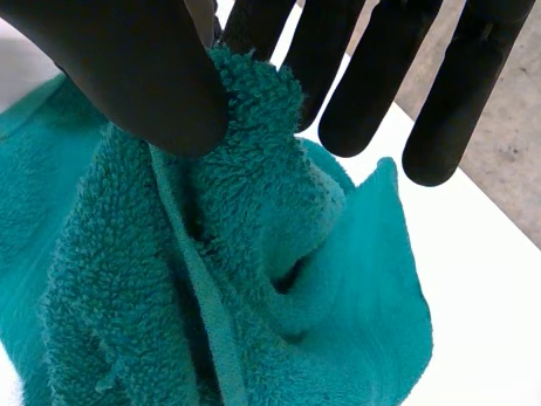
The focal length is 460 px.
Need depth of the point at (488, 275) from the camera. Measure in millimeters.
Close to 525 mm.
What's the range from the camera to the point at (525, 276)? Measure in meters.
About 0.58 m.
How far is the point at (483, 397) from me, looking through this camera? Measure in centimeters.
Somewhere near 38 cm.
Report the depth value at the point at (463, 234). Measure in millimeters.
Around 560 mm.
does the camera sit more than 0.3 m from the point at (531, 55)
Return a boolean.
true
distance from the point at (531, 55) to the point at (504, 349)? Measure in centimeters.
It comes to 42 cm.
